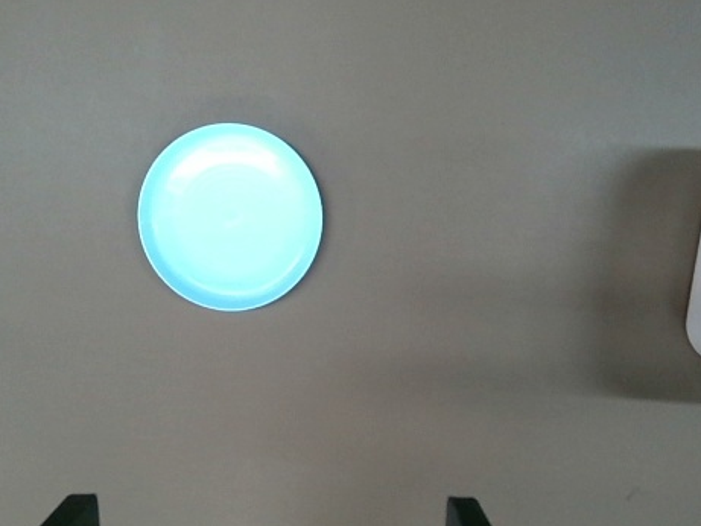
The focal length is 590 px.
From where this photo was taken, how far away is the spot at (429, 506)? Reply in plain English.
Close to 64.2 cm.

Find the depth of the spot at (78, 46). Reply in plain English.
About 58.4 cm.

Give the depth of the spot at (578, 167) relative to the camera. Reply in plain English.
60.9 cm or so.

How far back from the lens is the spot at (440, 321)? Reply in plain English.
About 62.1 cm from the camera.

